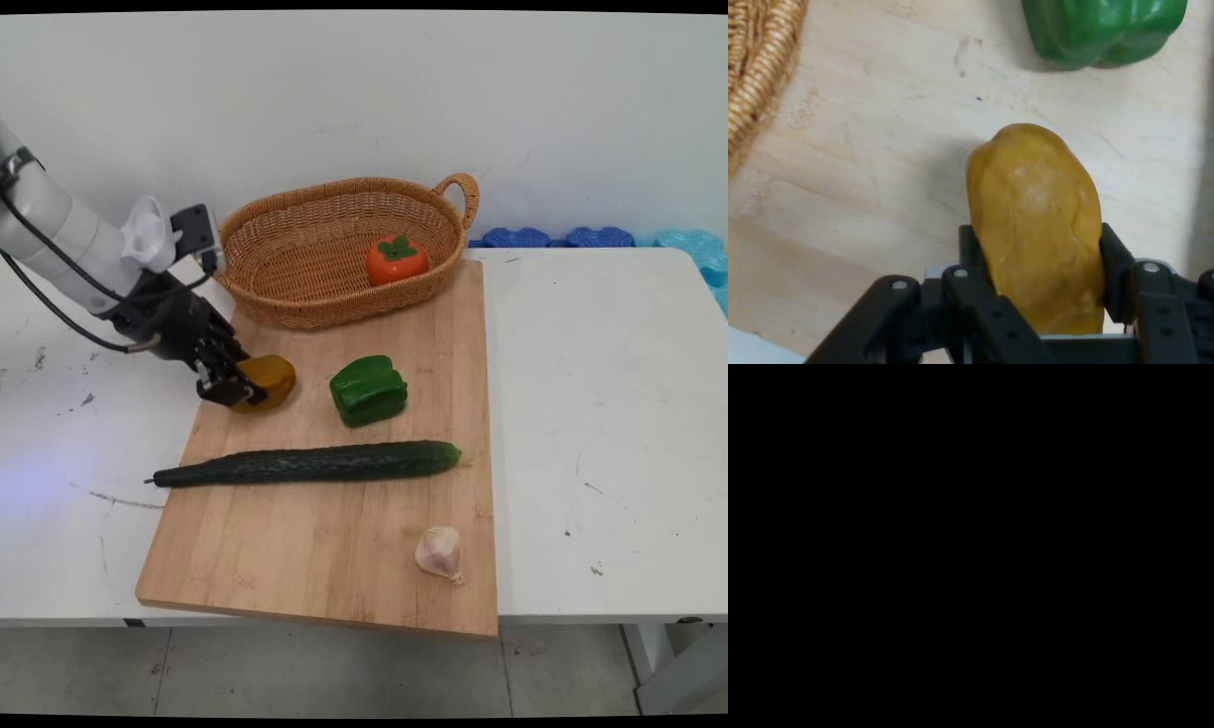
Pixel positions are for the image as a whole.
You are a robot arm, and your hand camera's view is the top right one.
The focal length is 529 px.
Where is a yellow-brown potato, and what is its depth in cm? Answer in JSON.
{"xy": [1037, 224], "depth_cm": 16.9}
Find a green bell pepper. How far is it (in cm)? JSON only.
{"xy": [1102, 20], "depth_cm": 22.1}
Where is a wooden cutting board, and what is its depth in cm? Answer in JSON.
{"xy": [869, 157], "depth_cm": 25.9}
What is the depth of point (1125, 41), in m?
0.236
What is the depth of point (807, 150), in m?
0.258
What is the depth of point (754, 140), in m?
0.260
